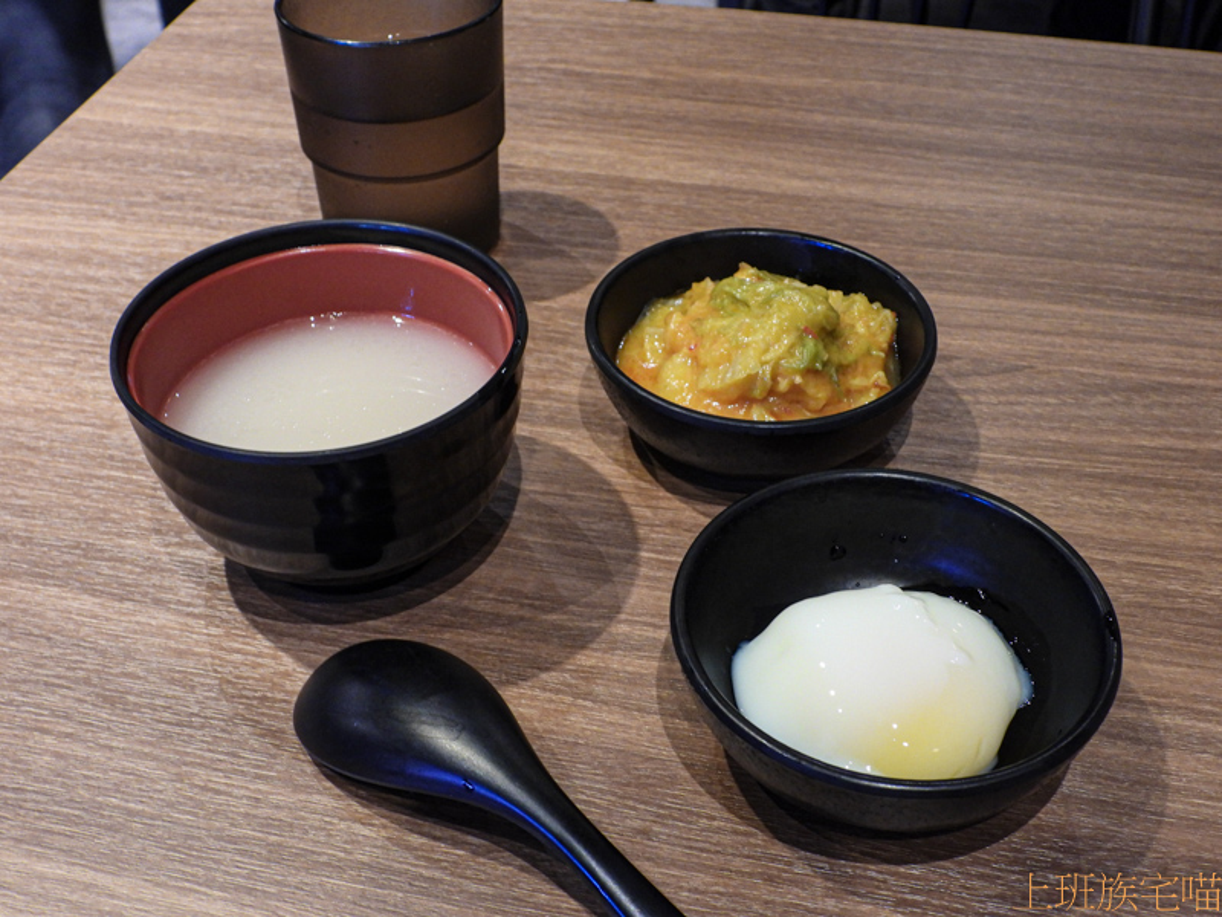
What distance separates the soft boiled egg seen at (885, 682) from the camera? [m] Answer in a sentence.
Seen from the camera, the soft boiled egg seen at (885, 682) lies at a depth of 0.375 m.
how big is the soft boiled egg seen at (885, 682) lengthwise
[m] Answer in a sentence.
Based on the photo, the length of the soft boiled egg seen at (885, 682) is estimated at 0.066 m.
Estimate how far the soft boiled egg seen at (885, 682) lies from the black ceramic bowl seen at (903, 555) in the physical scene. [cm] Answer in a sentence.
Measured point to point, the black ceramic bowl seen at (903, 555) and the soft boiled egg seen at (885, 682) are 5.1 cm apart.
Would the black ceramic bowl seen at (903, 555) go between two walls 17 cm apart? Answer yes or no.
Yes
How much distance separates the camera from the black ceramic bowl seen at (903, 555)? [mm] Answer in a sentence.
Looking through the camera, the black ceramic bowl seen at (903, 555) is about 418 mm away.
